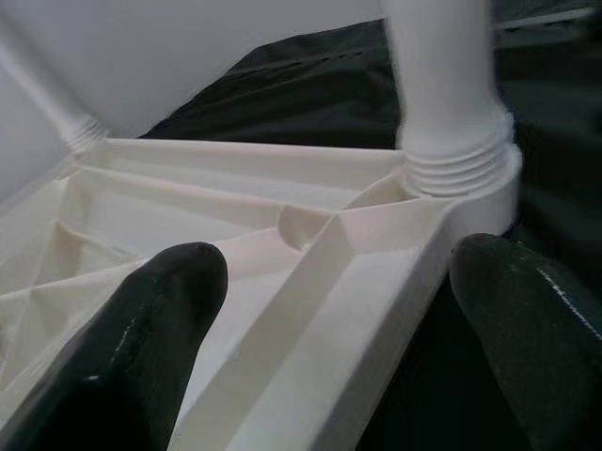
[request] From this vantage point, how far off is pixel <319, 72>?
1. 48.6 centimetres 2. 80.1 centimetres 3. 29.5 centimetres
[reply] 1
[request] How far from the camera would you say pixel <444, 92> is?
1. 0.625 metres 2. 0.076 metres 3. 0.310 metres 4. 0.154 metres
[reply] 4
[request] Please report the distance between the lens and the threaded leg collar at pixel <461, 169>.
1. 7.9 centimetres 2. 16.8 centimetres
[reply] 2
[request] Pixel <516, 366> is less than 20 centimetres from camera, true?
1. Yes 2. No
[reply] 1
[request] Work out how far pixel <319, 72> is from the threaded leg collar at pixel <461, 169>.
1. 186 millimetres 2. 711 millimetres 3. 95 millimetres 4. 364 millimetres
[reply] 4
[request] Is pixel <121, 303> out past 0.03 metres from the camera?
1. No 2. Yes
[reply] 2
